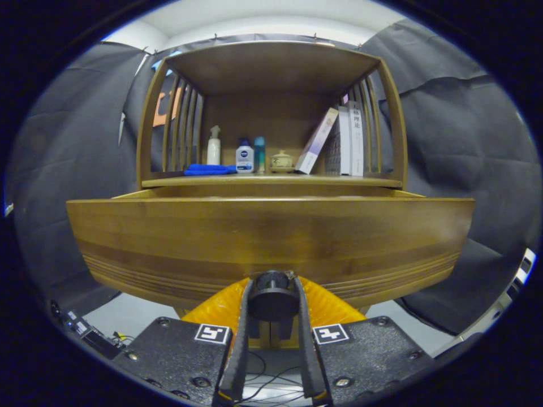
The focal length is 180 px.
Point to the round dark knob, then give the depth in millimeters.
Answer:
(272, 299), 107 millimeters

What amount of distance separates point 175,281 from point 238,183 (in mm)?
236

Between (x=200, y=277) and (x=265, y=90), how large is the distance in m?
0.701

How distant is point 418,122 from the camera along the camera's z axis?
1.886 feet

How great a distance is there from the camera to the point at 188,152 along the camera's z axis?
1.768 ft

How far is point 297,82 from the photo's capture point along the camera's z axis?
0.480m

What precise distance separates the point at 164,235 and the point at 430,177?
0.984 m

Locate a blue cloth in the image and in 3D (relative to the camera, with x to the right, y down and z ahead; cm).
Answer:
(208, 169), at (-19.2, -12.0, 52.7)

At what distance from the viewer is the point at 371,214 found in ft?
0.463

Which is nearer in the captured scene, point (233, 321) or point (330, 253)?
point (233, 321)

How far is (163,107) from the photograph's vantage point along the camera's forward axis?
2.775 ft

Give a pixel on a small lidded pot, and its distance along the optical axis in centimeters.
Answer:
(281, 160), 58.3 centimeters

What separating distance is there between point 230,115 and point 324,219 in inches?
25.94

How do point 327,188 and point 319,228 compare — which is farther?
point 327,188

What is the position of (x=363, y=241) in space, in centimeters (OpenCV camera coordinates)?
(8.3, 4.0, 14.7)

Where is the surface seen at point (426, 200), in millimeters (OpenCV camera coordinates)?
(158, -4, 136)

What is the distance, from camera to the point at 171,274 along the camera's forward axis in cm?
15.2

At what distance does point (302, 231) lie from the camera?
0.144 metres

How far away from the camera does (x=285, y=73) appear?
0.418 m
